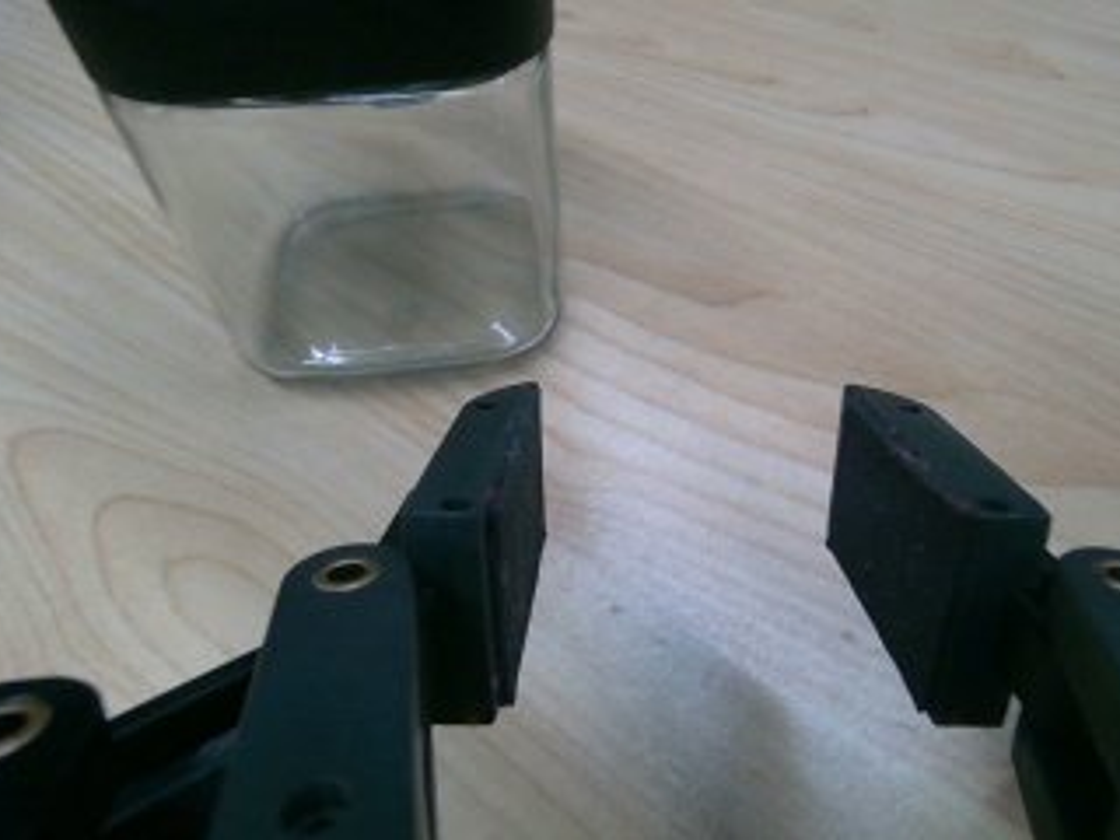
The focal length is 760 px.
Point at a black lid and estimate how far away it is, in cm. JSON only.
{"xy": [169, 50], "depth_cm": 10.7}
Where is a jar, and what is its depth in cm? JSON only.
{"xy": [334, 124], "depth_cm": 11.9}
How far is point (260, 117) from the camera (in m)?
0.12
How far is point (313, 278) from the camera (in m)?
0.14
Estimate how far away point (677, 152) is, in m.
0.22
